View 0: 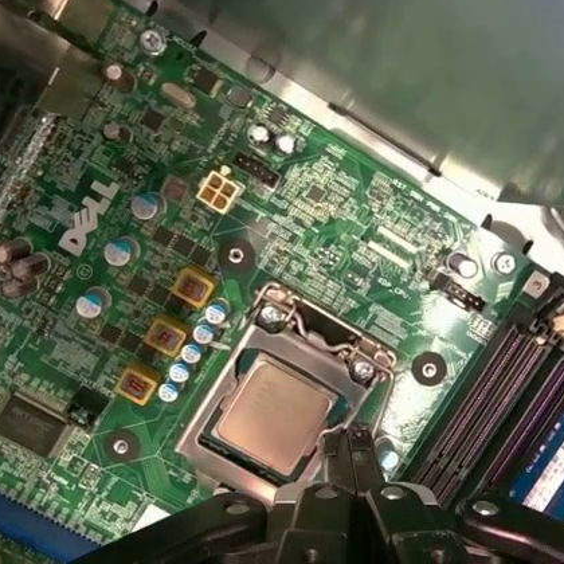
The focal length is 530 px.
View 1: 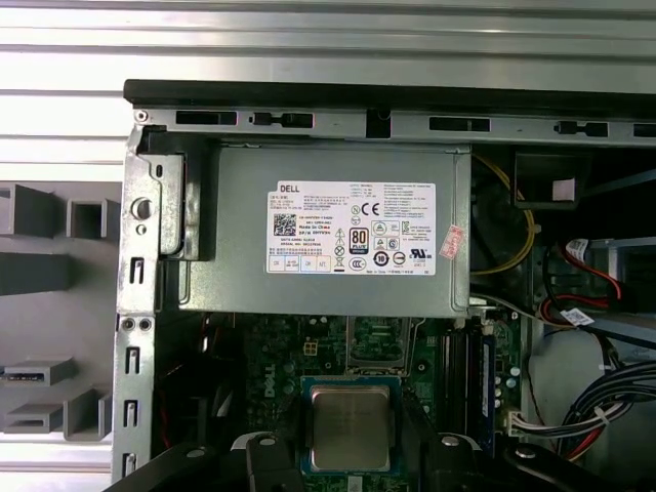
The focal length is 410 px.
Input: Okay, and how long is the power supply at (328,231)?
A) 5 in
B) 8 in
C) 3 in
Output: A
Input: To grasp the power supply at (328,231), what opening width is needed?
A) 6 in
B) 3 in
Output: B
